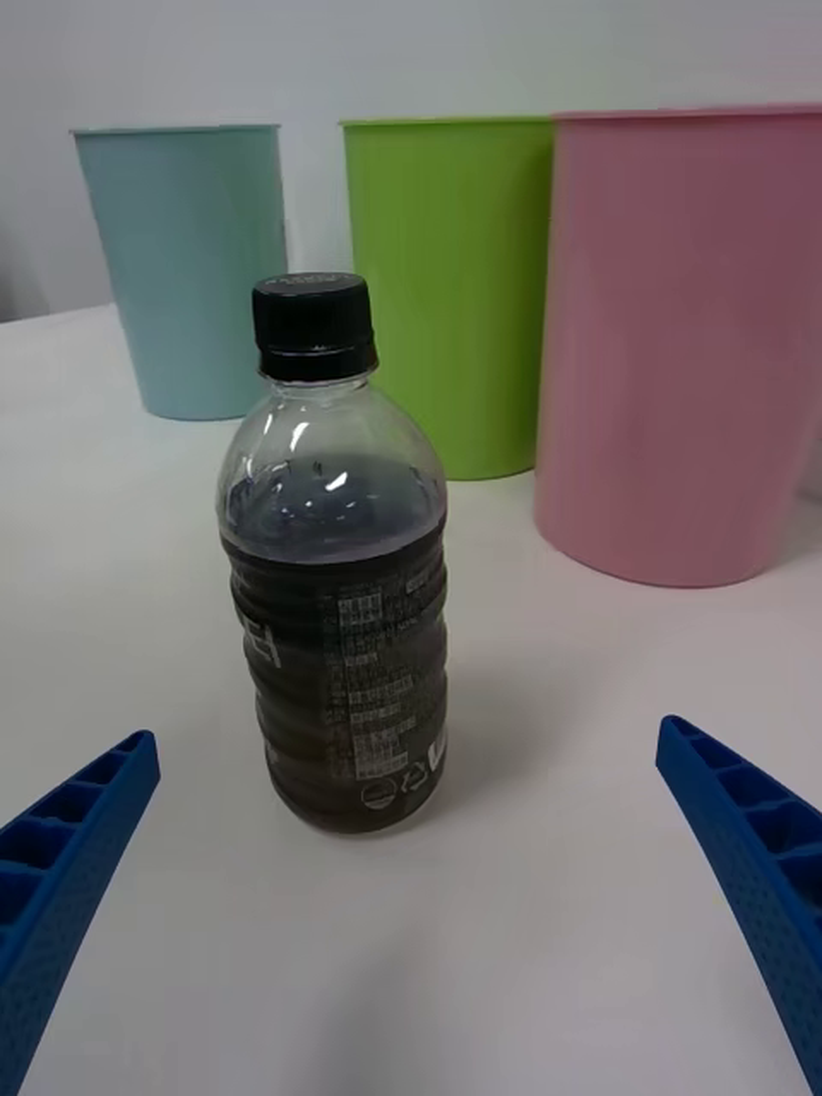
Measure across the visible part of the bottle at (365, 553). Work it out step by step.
Physical size ~ 6.3 cm
Edges: (226, 553), (444, 553)
Apparent size = 444 - 226 = 218 px
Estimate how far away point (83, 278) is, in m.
1.168
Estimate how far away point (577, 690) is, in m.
0.304
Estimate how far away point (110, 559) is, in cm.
40.6
